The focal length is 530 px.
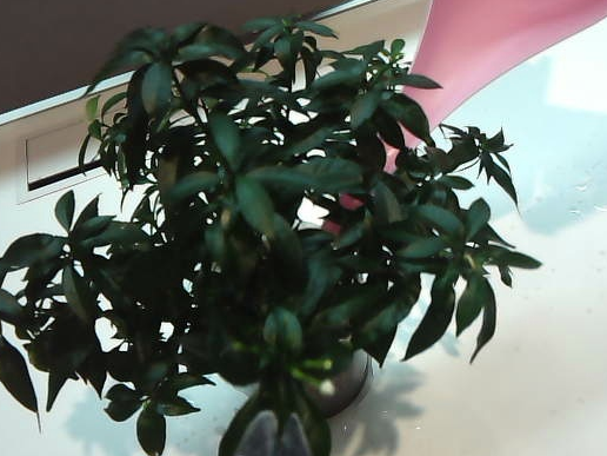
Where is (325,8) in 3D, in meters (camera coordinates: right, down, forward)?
(0.030, -0.301, 0.733)

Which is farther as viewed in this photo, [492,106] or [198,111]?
[492,106]

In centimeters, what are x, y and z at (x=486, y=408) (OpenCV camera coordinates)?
(14.4, 14.1, 41.6)

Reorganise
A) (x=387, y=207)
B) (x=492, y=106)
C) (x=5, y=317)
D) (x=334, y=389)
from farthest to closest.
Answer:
1. (x=492, y=106)
2. (x=334, y=389)
3. (x=5, y=317)
4. (x=387, y=207)

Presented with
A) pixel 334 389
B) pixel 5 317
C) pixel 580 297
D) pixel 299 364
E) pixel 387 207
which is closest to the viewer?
pixel 299 364

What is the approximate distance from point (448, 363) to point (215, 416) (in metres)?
0.199

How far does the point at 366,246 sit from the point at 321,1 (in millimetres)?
606

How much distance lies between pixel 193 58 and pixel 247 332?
0.333 feet

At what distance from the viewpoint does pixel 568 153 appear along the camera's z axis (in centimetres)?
54.6

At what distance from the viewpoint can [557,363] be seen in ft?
1.397

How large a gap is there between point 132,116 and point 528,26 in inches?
9.57

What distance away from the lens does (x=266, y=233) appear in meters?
0.159

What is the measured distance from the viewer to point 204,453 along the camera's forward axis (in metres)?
0.435

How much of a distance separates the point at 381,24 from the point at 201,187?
632mm

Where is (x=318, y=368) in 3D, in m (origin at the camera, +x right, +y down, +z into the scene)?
(0.004, 0.038, 0.144)

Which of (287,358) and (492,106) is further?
(492,106)

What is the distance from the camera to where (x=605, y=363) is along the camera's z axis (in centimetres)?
41.9

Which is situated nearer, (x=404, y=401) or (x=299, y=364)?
(x=299, y=364)

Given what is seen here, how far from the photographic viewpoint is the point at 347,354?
0.544ft

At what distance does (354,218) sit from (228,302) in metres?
0.062

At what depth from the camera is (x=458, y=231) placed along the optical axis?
188mm

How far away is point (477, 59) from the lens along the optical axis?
1.017ft

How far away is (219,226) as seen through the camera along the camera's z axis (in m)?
0.169
